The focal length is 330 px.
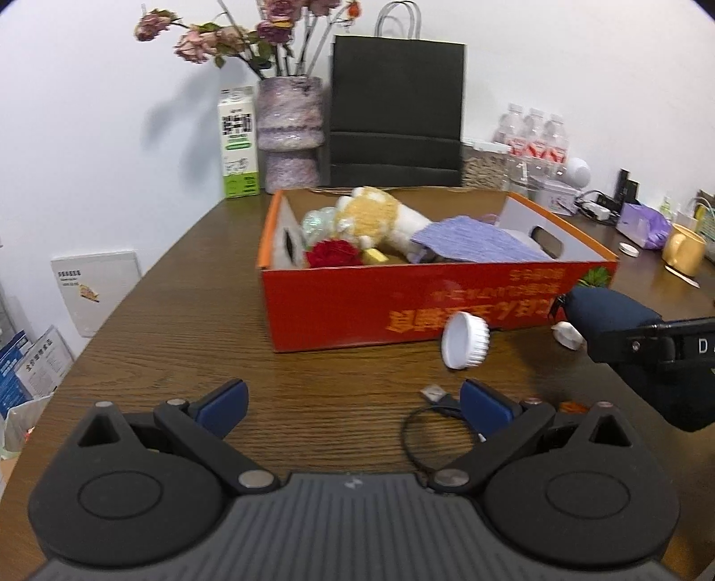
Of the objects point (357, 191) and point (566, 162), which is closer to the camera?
point (357, 191)

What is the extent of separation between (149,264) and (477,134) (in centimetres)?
94.2

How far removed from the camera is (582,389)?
212 mm

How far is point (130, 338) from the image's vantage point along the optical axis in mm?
259

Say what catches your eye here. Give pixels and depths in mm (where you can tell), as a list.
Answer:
- plush toy [370,214]: 332 mm
- black paper bag [395,112]: 560 mm
- milk carton [239,143]: 594 mm
- yellow mug [682,248]
- box [357,308]: 234 mm
- red rose [333,252]: 293 mm

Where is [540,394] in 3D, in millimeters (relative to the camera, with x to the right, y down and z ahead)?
(137, 71, 213)

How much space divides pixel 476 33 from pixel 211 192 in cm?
74.1

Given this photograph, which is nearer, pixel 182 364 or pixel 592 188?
pixel 182 364

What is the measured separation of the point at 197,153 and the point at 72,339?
977 mm

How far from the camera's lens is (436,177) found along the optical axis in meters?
0.620

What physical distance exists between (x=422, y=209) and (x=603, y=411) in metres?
0.395

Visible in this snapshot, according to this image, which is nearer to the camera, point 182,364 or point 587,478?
point 587,478

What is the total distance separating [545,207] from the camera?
630mm

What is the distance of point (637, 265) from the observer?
427 mm

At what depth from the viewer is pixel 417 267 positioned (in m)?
0.221

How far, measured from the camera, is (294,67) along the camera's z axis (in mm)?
513

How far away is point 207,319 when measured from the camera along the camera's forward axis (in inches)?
11.37

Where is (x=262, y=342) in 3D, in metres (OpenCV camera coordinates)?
(-0.075, 0.035, 0.264)
